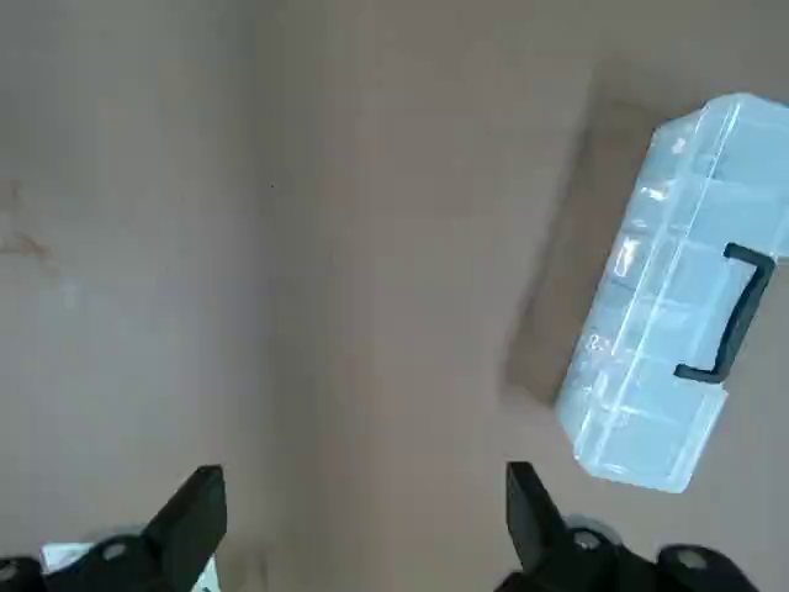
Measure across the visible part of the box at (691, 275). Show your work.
True size ≈ 37.8 cm
Edges: (617, 481), (756, 97)
Size in pixels = √((756 - 617)² + (481 - 97)²) = 408 px
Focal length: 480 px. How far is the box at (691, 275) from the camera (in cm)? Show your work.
Distance from the camera = focal length × true size / size in pixels = 480 × 37.8 / 408 = 44.5 cm
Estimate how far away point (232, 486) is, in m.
0.60
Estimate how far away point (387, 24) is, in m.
0.48
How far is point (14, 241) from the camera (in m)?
0.54
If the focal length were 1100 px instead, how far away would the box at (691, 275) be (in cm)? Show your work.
Distance from the camera = focal length × true size / size in pixels = 1100 × 37.8 / 408 = 101.9 cm
